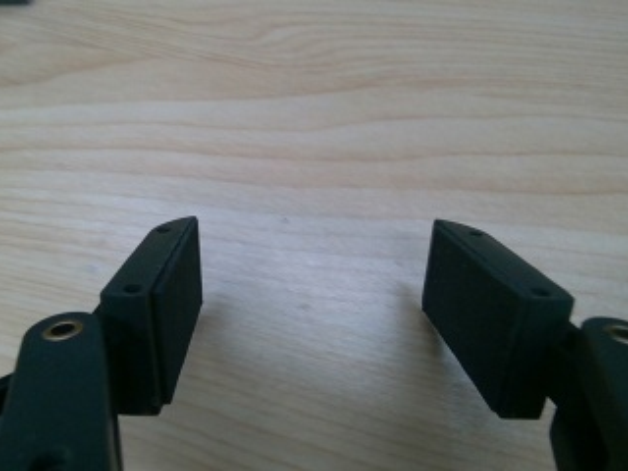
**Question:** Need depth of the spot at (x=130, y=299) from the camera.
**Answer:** 6.3 cm, roughly.

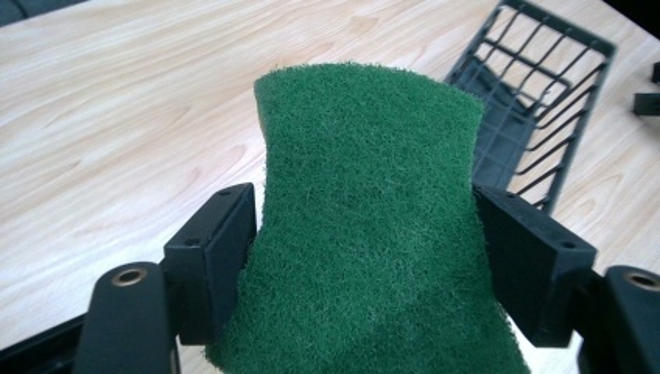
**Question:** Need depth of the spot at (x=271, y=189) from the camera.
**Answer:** 7.9 cm, roughly.

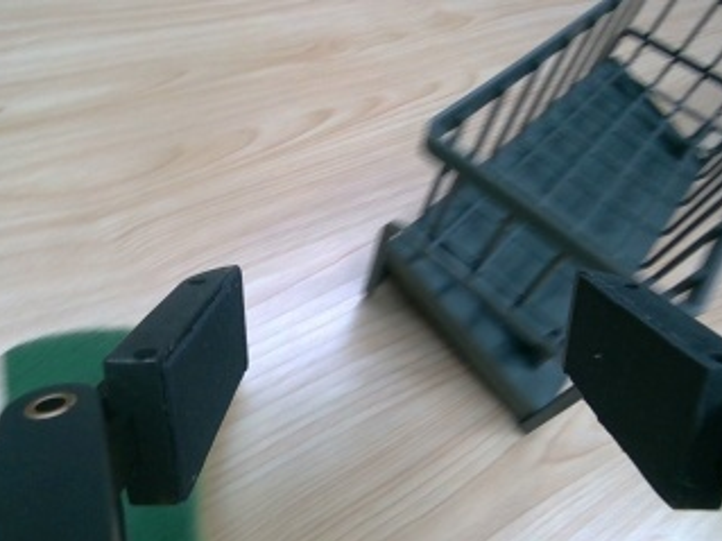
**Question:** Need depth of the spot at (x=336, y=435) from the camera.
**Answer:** 19.7 cm, roughly.

